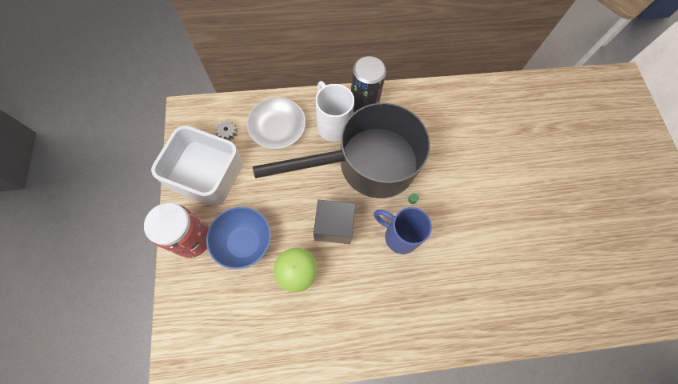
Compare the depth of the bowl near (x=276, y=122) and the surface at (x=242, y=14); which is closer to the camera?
the bowl near (x=276, y=122)
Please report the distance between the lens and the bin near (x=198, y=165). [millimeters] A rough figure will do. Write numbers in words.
seven hundred forty-three millimetres
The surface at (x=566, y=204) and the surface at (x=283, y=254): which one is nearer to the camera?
the surface at (x=283, y=254)
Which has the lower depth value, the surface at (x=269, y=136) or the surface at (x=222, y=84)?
the surface at (x=269, y=136)
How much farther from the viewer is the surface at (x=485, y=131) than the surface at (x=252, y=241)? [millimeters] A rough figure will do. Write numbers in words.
one hundred four millimetres
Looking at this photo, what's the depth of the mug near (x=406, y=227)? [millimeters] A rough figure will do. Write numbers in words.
seven hundred nine millimetres
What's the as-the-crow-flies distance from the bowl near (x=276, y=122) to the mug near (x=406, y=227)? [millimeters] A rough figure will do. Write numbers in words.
three hundred sixty-one millimetres
